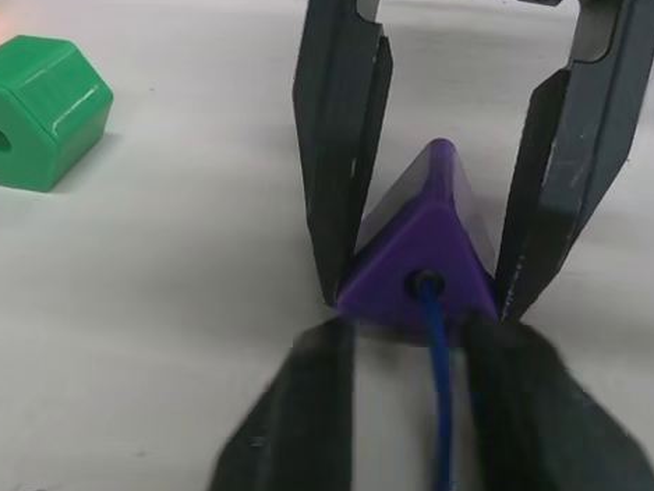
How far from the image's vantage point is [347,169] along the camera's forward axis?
100mm

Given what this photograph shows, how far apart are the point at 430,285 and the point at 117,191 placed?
9.2 cm

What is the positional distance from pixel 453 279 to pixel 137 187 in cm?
9.2

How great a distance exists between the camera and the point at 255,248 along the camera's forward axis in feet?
0.430

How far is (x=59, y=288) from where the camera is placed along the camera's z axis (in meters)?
0.124

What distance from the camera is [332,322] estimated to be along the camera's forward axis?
9.4cm

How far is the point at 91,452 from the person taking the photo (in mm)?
94

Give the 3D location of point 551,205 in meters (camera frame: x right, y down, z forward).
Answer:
(0.038, -0.007, 0.091)

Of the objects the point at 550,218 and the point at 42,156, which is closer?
the point at 550,218

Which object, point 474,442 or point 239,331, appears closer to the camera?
point 474,442

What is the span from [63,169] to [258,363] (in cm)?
8.3

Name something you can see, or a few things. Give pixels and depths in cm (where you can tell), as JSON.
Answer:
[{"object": "green block", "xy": [23, 112], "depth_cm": 13.3}, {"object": "lace", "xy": [444, 434]}]

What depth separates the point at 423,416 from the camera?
97 millimetres

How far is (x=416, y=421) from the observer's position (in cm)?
9.6

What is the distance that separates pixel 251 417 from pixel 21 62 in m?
0.116

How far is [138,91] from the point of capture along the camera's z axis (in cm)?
18.8

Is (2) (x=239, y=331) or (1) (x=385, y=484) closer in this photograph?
(1) (x=385, y=484)

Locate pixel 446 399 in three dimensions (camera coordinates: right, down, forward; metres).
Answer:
(0.021, 0.027, 0.094)
